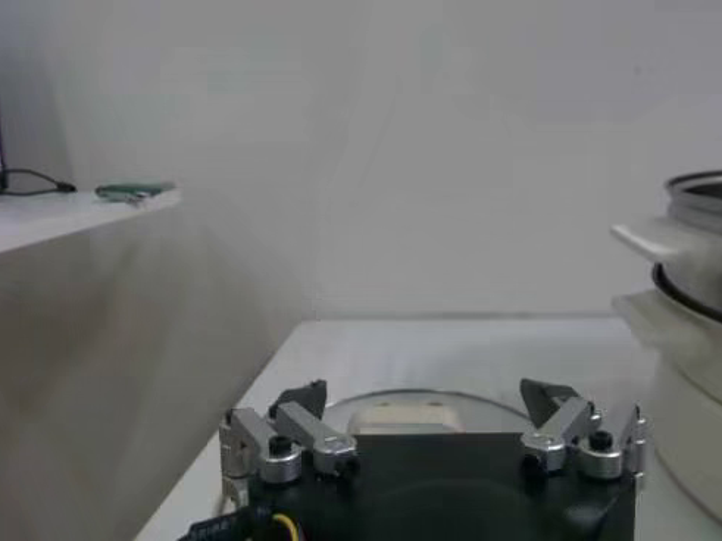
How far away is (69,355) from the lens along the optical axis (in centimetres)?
82.2

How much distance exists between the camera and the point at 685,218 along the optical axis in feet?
1.008

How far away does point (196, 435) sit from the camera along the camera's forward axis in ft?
2.698

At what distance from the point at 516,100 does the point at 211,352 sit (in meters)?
0.580

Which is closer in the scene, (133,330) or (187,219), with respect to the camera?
(187,219)

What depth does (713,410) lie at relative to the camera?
0.977ft

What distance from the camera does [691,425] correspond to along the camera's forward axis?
0.318 m

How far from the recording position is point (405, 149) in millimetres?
645

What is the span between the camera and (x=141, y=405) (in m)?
0.825

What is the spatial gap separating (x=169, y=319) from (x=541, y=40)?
0.661 meters

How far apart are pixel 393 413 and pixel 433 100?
0.427 metres

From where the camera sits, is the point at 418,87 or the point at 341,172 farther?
the point at 341,172

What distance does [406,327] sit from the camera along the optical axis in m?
0.669

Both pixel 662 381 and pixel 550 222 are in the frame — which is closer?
pixel 662 381

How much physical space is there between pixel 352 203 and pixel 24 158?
49.4 centimetres

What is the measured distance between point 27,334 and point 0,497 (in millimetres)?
354

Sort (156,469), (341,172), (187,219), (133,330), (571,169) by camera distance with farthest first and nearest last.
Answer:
(156,469) > (133,330) > (187,219) > (341,172) > (571,169)

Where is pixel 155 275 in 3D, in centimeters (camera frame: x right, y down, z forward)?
(-31.1, 0.8, 76.0)

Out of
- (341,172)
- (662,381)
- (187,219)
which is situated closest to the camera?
(662,381)

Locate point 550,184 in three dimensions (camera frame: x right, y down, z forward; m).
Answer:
(0.251, -0.114, 0.620)

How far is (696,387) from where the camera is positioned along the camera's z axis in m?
0.314

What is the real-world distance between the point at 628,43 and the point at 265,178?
0.498 metres

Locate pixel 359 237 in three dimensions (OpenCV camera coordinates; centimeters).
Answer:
(-0.1, -4.7, 68.9)
